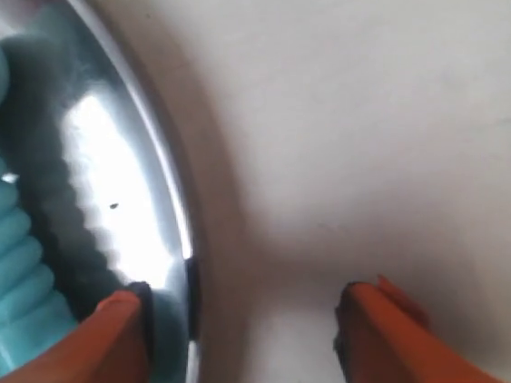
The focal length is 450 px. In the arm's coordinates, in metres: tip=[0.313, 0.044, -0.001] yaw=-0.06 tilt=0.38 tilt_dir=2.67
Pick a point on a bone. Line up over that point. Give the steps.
Bone: pixel (8, 231)
Where the gripper would land: (264, 294)
Offset right in the image ≈ -0.079 m
Offset up in the image ≈ 0.014 m
Image right, in the arm's axes = (cos(yaw), sin(yaw)) = (cos(-0.06), sin(-0.06)) = (0.998, -0.060)
Image up, in the arm's axes = (-sin(yaw), cos(yaw)) = (0.060, 0.998)
Move = offset right × image right + offset up × image up = -0.079 × (0.998, -0.060) + 0.014 × (0.060, 0.998) = (-0.078, 0.019) m
New position = tip + move = (0.313, 0.044) + (-0.078, 0.019) = (0.235, 0.063) m
Distance to move = √((-0.078)² + 0.019²) = 0.080 m
Lined up to begin with (within 0.02 m)? 0.080 ≥ 0.02, so no
